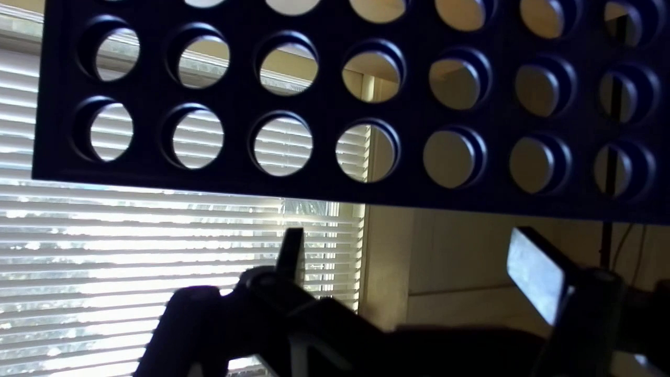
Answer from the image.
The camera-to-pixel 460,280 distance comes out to ninety-one centimetres.
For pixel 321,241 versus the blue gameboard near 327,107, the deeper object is pixel 321,241.
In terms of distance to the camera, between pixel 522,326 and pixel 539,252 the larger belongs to pixel 522,326.
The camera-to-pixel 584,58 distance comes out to sixteen centimetres.
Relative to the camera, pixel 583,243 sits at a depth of one hundred five centimetres.
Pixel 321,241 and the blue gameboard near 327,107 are sixty-two centimetres apart.
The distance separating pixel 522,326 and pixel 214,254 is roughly eighty-five centimetres.
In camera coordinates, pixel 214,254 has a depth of sixty-six centimetres.
